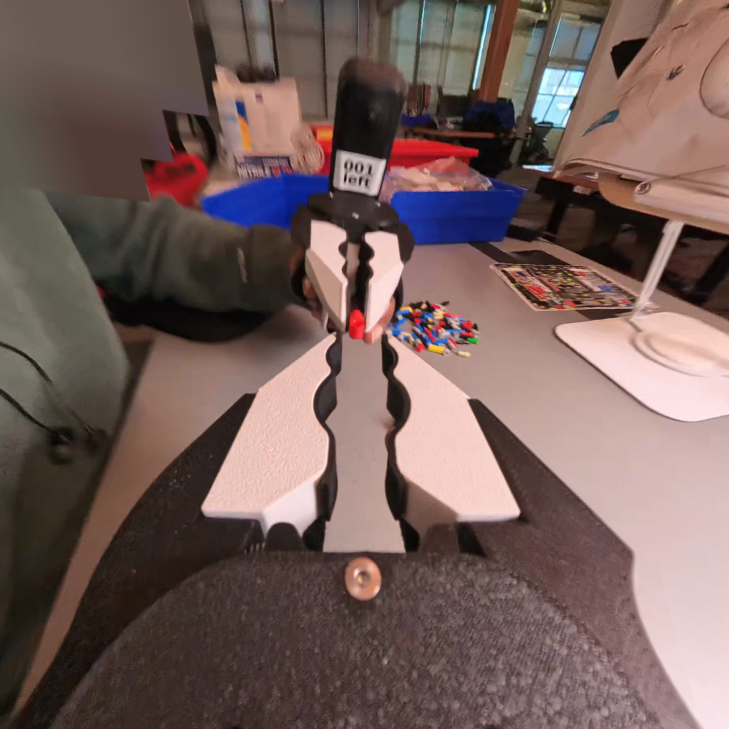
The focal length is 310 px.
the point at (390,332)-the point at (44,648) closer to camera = The point at (44,648)
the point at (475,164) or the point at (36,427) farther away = The point at (475,164)
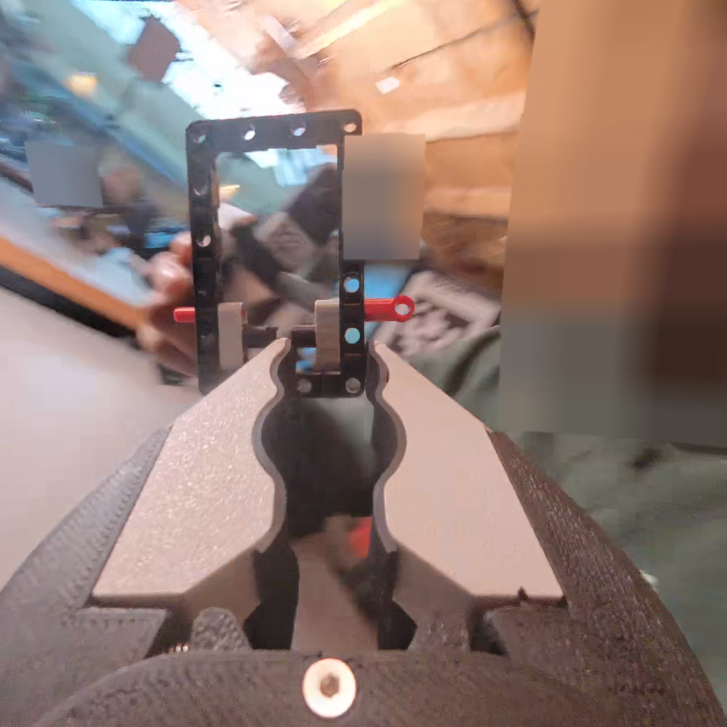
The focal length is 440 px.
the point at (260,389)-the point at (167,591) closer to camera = The point at (167,591)
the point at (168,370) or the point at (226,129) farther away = The point at (168,370)
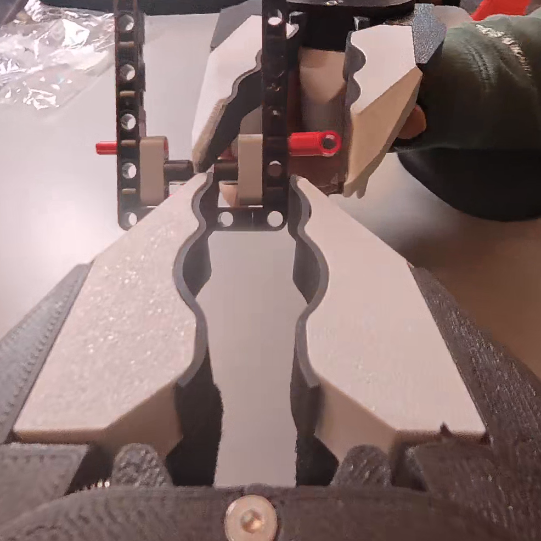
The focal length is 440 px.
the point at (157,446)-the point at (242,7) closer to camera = The point at (157,446)
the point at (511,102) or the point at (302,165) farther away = The point at (511,102)
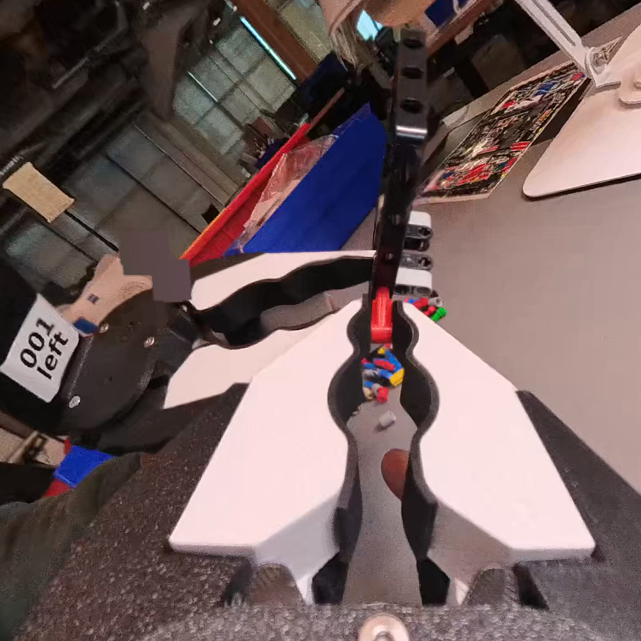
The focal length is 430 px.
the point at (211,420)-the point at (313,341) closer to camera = The point at (211,420)
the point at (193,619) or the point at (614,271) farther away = The point at (614,271)
